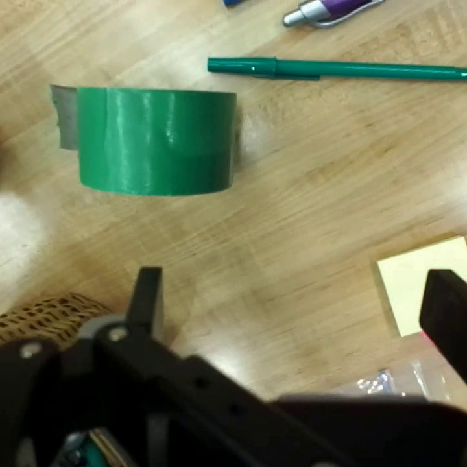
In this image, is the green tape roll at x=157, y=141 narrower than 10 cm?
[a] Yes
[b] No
[a] Yes
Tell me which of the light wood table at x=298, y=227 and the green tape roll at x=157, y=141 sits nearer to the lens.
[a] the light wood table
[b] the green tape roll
[b] the green tape roll
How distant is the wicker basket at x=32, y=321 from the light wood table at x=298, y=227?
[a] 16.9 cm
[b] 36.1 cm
[a] 16.9 cm
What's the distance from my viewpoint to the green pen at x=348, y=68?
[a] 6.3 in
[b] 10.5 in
[b] 10.5 in
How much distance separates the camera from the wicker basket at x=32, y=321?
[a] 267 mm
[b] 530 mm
[a] 267 mm
